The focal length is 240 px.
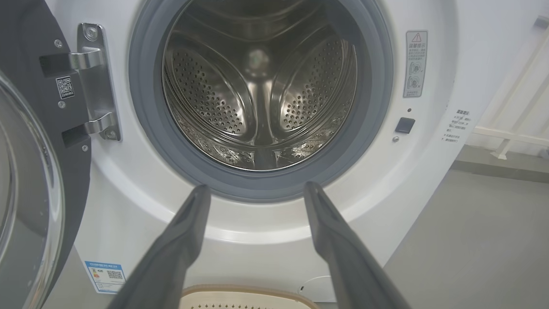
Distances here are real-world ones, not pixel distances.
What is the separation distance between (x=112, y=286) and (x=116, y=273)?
0.05m

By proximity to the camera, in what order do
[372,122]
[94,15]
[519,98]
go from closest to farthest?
[94,15] → [372,122] → [519,98]

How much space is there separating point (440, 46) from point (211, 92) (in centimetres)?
43.2

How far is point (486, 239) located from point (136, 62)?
1.10m

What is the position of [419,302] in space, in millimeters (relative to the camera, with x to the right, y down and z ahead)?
(351, 358, 588)

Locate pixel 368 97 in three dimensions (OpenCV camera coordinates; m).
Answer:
(0.116, -0.070, 0.299)

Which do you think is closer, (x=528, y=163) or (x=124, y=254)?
(x=124, y=254)

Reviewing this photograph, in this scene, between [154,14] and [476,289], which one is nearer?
[154,14]

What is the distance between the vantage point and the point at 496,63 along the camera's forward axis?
26.9 centimetres

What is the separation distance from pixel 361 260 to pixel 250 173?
0.33 metres

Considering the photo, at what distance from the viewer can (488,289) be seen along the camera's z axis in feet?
2.13

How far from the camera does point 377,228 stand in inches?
16.07

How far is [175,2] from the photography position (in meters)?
0.22

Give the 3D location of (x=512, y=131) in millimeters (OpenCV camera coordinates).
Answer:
(1167, -112, 1172)

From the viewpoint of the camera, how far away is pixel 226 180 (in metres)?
0.37

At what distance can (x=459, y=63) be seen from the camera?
0.27 m

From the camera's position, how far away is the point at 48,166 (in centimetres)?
14.4

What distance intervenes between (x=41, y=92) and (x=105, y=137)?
0.11 metres

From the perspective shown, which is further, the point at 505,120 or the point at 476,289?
the point at 505,120

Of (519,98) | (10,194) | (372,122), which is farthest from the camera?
(519,98)

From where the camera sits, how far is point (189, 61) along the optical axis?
0.50 m

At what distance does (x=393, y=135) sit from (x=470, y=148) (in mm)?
1265

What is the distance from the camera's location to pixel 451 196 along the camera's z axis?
1.01 metres
